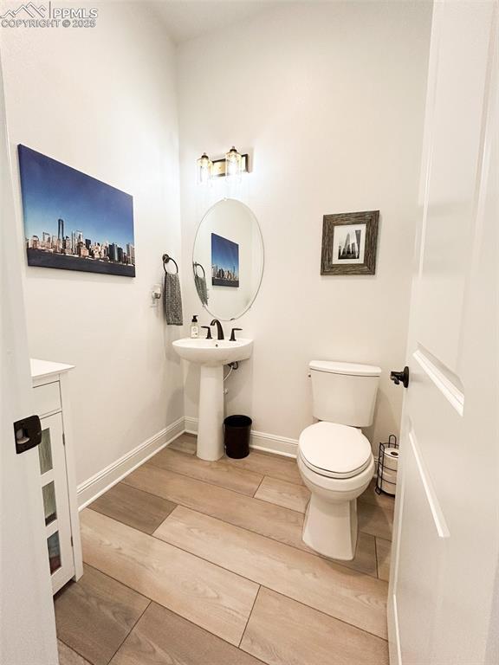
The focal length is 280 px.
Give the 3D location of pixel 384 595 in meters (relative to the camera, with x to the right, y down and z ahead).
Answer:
(0.55, 1.08, 1.12)

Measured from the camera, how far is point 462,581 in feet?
1.24

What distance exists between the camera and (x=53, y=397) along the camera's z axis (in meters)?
1.07

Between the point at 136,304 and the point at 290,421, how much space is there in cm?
140

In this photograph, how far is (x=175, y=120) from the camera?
2.11 metres

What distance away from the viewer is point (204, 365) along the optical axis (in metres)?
1.98

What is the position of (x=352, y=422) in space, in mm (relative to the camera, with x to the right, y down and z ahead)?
(631, 551, 1691)

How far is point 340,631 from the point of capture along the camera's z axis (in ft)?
3.28

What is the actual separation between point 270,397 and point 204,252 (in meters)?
1.27

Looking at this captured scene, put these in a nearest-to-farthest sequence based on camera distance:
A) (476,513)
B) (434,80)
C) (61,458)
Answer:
1. (476,513)
2. (434,80)
3. (61,458)

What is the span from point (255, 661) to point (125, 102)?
274 cm

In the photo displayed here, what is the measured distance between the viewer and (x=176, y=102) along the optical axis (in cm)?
211

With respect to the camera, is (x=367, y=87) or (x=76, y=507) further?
(x=367, y=87)

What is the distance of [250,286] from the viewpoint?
2076 millimetres

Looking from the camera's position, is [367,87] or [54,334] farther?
[367,87]

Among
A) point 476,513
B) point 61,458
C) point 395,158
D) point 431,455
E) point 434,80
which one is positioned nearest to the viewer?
point 476,513

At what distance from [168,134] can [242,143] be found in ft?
1.90

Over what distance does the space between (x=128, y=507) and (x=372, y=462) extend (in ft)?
4.45

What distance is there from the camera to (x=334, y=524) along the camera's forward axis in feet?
4.28

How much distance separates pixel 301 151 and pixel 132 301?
1499 mm

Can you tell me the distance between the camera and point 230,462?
2.01 meters

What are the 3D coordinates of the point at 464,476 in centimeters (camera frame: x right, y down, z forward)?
(30, 20, 39)
